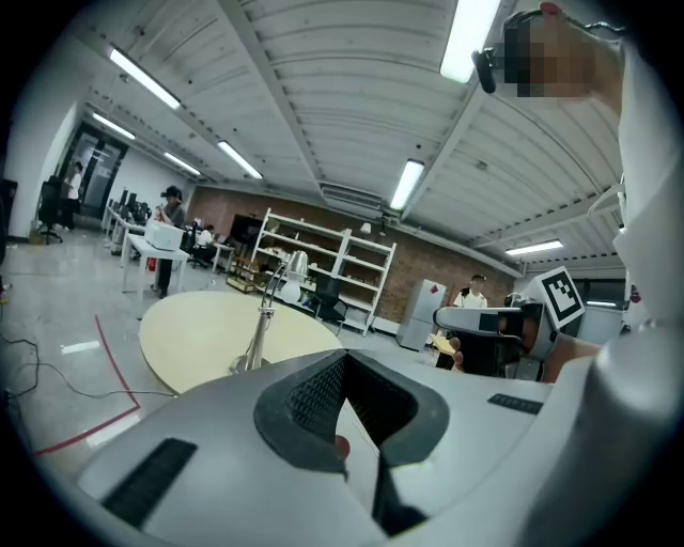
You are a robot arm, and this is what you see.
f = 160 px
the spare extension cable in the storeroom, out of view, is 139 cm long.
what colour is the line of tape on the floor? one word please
red
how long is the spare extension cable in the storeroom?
139 cm
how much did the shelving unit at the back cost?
i can't tell the shelving unit's price from a photo.
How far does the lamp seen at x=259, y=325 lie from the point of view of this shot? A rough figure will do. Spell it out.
Forty-three centimetres.
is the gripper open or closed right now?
it looks open, with a gap between the jaws.
